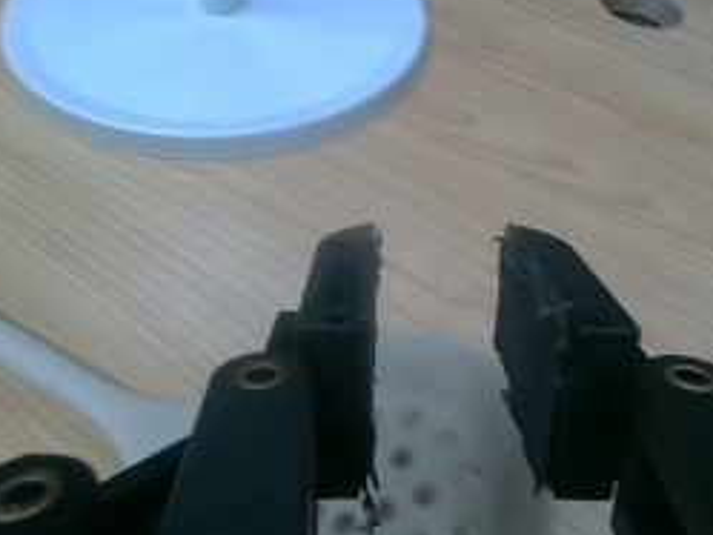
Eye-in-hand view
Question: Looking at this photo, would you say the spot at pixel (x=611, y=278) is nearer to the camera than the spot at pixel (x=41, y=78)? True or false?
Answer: true

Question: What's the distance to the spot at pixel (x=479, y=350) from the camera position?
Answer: 8.3 inches

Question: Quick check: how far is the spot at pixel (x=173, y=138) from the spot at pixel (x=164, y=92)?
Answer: 1.2 inches

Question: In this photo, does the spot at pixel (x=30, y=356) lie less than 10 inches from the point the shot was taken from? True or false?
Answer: true

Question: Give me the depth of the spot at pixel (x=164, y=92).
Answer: 10.7 inches

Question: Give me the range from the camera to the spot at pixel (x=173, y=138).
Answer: 10.0 inches

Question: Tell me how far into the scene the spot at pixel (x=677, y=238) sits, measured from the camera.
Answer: 9.7 inches

